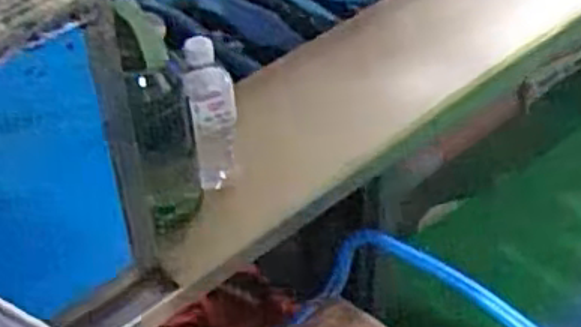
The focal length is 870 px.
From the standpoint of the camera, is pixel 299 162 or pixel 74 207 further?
pixel 299 162

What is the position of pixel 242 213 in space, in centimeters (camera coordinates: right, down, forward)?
(-6.8, 7.1, 123.1)

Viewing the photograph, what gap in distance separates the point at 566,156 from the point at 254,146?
1123 millimetres

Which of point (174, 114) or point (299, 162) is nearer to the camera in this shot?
point (174, 114)

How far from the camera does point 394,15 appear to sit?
128.6 centimetres

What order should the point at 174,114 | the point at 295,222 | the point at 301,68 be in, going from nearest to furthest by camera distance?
the point at 174,114
the point at 295,222
the point at 301,68

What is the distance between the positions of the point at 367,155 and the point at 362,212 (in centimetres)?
44.3

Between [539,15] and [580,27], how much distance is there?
0.301 feet

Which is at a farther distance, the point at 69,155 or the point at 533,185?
the point at 533,185

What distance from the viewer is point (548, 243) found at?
2060 mm

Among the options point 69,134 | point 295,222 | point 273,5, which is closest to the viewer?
point 69,134

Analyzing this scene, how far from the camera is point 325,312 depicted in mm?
1285

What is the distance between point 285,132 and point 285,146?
21 millimetres

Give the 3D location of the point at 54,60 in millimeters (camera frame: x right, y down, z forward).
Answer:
(-214, -93, 780)

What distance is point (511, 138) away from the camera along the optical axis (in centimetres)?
215.2

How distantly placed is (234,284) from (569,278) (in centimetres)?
84.3

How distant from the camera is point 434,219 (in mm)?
2128

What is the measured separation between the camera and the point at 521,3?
1356mm

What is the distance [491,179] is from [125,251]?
4.127ft

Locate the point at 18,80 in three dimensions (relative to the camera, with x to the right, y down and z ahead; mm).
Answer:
(-240, -74, 759)

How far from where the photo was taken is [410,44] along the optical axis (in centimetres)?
128.6

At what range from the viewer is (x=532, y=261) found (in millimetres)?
2053

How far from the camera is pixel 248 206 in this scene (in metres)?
1.226
